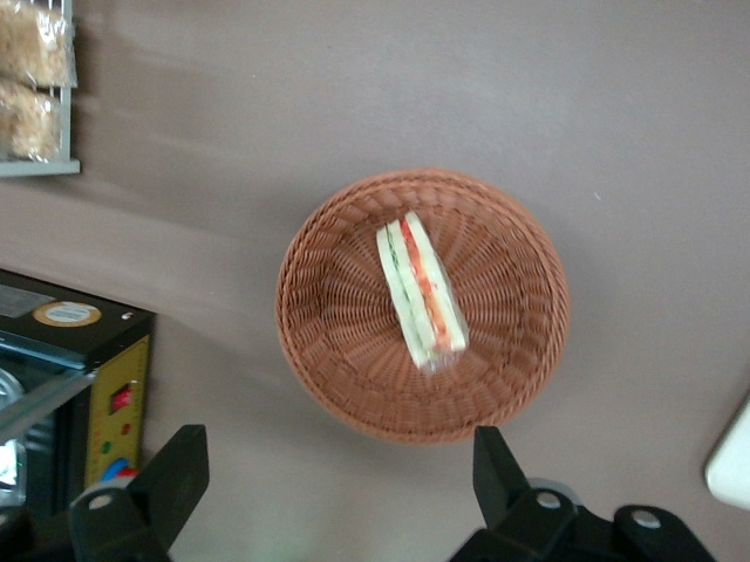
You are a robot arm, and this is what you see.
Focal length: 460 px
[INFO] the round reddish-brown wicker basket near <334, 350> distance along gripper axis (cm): 35.1
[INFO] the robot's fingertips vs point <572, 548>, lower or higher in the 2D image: higher
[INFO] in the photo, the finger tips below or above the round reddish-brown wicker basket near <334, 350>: below
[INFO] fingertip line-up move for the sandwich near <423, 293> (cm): right by 5.4, then up by 0.6
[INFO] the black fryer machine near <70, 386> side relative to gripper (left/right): left
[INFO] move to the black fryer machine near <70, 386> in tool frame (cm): left by 27.2, then down by 8.3, then forward by 24.8
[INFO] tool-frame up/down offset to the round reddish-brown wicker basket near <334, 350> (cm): down by 8.0
